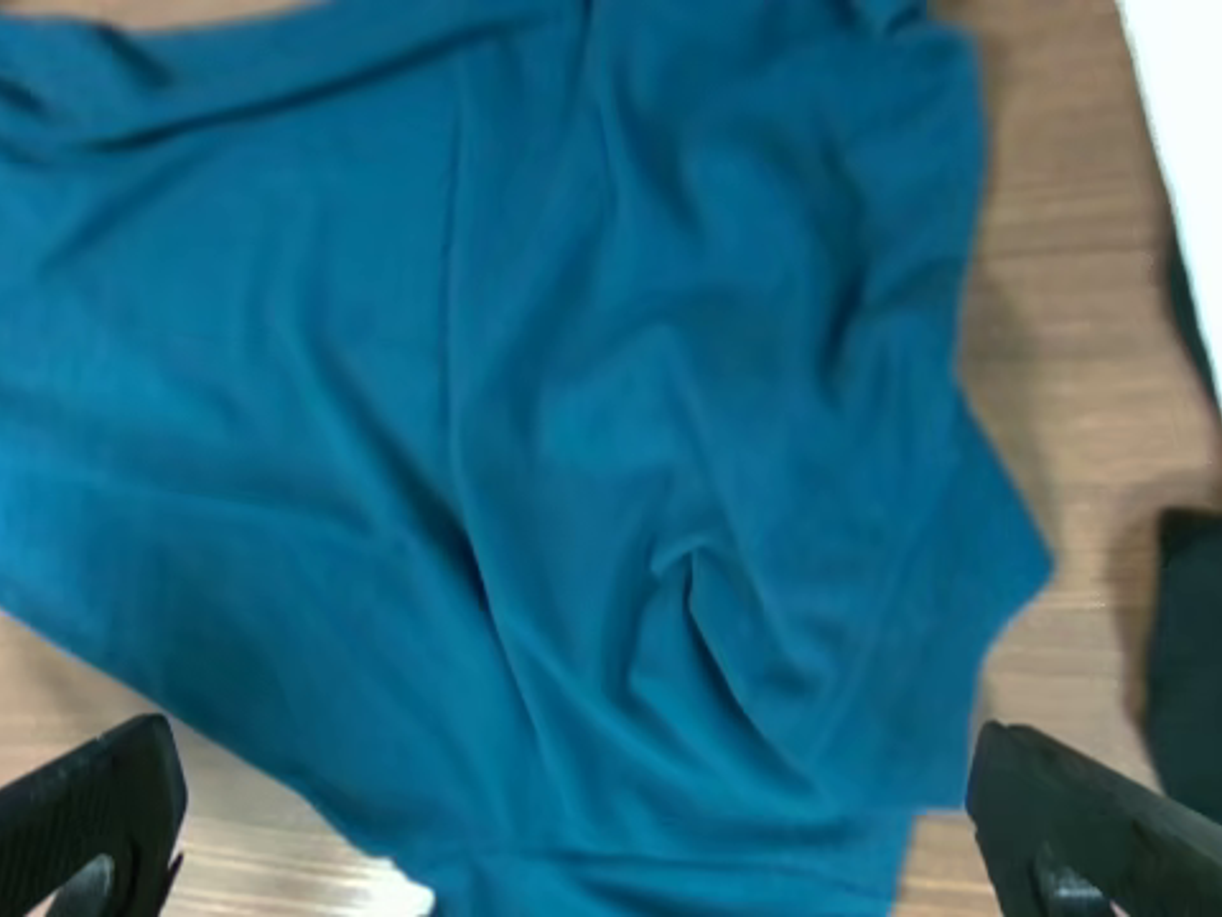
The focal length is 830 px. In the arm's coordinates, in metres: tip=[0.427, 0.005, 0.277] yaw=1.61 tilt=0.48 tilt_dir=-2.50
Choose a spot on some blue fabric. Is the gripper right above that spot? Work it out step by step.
Blue fabric: at (423, 406)
Going straight down, the gripper lands at: (769, 525)
Error right in the image ~ -0.178 m
Error up in the image ~ 0.048 m
Image right, in the arm's axes = (cos(yaw), sin(yaw)) = (cos(1.61), sin(1.61)) = (-0.039, 0.999)
Image up, in the arm's axes = (-sin(yaw), cos(yaw)) = (-0.999, -0.039)
Move = error right * image right + error up * image up = -0.178 * (-0.039, 0.999) + 0.048 * (-0.999, -0.039) = (-0.041, -0.180) m
Target = tip + move = (0.427, 0.005) + (-0.041, -0.180) = (0.386, -0.175) m
Distance to move = sqrt((-0.041)**2 + (-0.180)**2) = 0.185 m
Lined up (within 0.02 m)? 0.185 >= 0.02, so no
